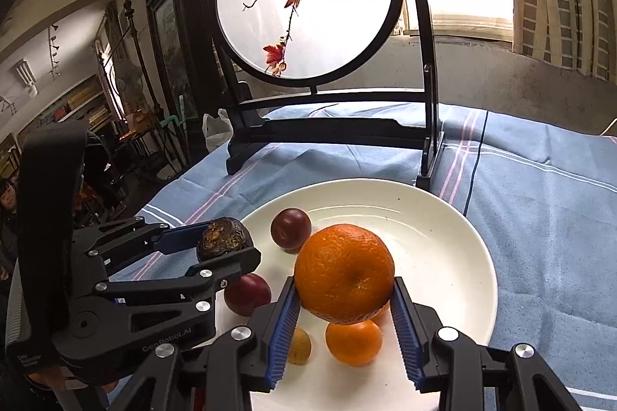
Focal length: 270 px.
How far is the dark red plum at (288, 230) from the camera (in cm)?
27.0
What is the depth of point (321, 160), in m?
0.406
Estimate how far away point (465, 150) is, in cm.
37.4
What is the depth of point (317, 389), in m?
0.157
